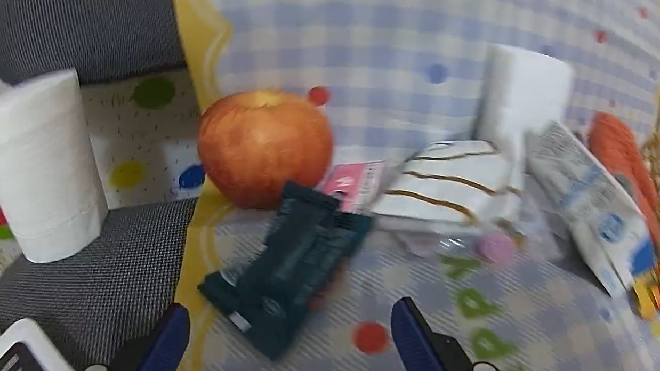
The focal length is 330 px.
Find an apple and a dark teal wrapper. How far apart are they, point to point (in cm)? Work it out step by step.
Apple: at (267, 147), depth ≈ 16.5 cm
Dark teal wrapper: at (288, 270), depth ≈ 14.2 cm
Gap in the image plane ≈ 6.0 cm
Depth gap = 16.5 - 14.2 = 2.3 cm
Distance = sqrt(gap in the image plane^2 + depth gap^2) = sqrt(6.0^2 + 2.3^2) = 6.4 cm
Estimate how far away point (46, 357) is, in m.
0.110
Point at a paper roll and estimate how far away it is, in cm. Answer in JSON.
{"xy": [35, 163], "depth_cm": 13.4}
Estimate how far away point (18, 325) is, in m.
0.118
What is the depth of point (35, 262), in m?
0.166
